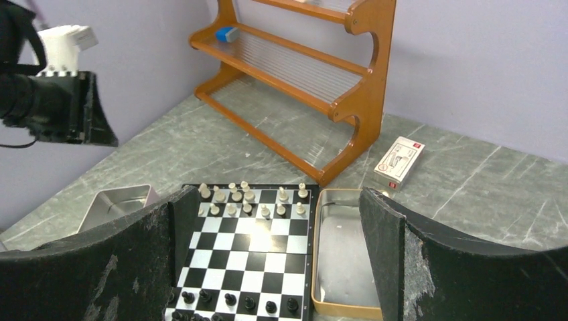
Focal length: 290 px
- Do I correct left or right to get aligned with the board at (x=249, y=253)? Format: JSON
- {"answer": "left"}
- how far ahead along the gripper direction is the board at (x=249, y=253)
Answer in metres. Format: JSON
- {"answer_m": 0.106}
